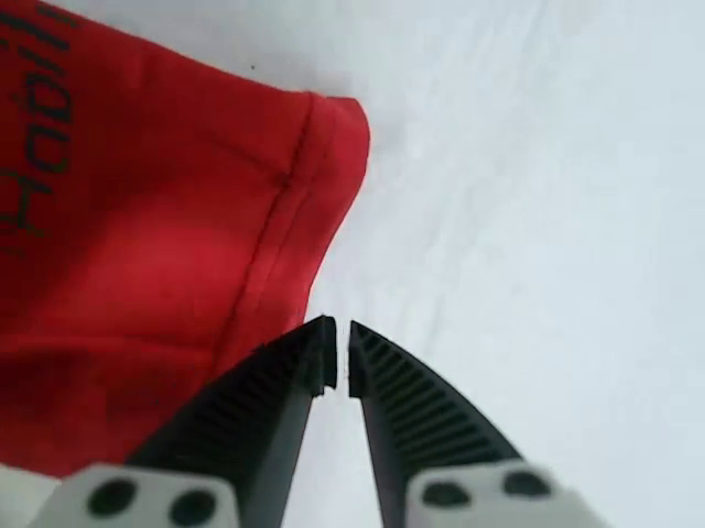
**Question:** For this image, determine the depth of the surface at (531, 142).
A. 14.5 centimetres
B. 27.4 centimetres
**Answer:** A

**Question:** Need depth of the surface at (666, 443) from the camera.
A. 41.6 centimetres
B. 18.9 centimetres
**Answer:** B

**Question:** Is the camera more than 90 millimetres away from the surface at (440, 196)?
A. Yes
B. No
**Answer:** A

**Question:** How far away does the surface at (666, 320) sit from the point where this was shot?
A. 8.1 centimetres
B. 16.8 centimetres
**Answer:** B

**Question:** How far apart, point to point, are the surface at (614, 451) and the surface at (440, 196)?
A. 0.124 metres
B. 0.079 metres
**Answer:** A

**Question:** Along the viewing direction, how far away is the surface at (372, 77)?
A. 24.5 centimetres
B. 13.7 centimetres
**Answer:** B

